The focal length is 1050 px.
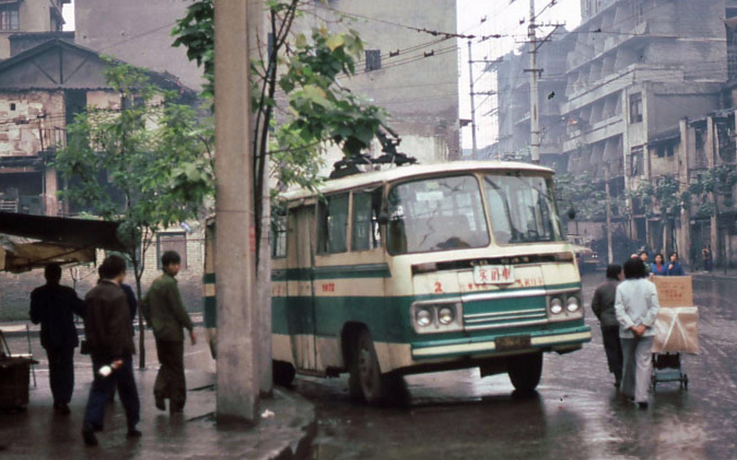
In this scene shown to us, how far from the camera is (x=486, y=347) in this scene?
1166 cm

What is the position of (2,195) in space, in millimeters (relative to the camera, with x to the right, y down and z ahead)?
(-16180, -1520, 46478)

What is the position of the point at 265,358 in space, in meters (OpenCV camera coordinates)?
(-1.26, 1.57, 12.87)

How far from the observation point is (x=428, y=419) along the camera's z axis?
11.3m

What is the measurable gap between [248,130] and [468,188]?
2992 millimetres

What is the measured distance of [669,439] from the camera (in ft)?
30.9

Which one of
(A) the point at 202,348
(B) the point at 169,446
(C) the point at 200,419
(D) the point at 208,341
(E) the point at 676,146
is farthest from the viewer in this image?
(E) the point at 676,146

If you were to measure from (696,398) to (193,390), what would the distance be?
6456mm

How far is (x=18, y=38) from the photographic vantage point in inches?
2337

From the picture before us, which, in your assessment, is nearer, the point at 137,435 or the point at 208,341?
the point at 137,435

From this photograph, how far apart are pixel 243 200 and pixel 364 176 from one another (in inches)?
118

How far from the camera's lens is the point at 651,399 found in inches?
479

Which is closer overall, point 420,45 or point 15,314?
point 15,314

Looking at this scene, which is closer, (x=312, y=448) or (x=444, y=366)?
(x=312, y=448)

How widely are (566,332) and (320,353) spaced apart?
3.35 metres

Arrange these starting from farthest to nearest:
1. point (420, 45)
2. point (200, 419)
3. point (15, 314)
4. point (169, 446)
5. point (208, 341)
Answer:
1. point (420, 45)
2. point (15, 314)
3. point (208, 341)
4. point (200, 419)
5. point (169, 446)

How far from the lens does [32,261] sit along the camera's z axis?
13978 millimetres

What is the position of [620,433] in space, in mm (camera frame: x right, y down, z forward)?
(2360, 1903, 9851)

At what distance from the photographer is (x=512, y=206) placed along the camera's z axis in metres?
12.4

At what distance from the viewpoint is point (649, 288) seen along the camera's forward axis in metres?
11.7

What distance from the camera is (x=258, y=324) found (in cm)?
1130

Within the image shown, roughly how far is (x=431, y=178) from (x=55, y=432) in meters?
4.98

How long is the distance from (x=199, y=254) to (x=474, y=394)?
3343 centimetres
